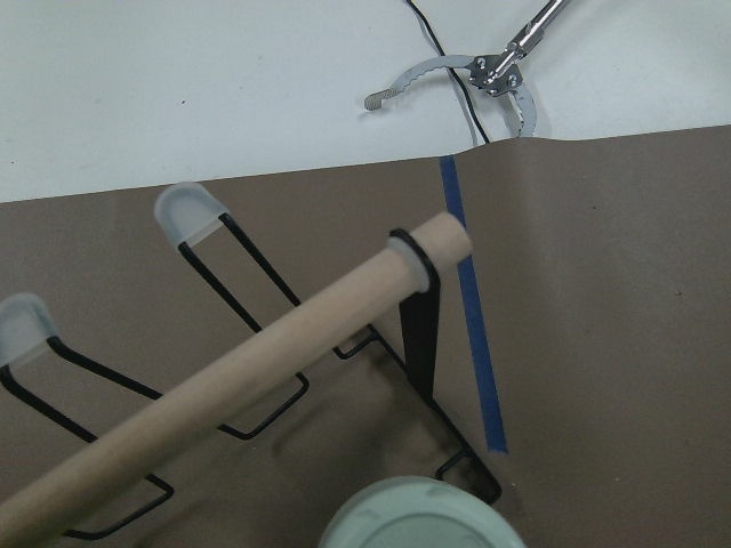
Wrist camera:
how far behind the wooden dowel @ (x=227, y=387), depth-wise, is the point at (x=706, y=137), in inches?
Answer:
about 9.0 in
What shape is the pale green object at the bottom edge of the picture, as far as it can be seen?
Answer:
Round
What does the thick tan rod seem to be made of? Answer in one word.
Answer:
Wood
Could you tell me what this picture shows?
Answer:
A wooden rod rests on a black wire rack with clear-tipped arms, on a brown surface with a strip of blue tape, near a pale green round object and a metal claw-like tool on a white surface.
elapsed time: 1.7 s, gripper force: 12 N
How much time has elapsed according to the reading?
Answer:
The elapsed time is 1.7 s.
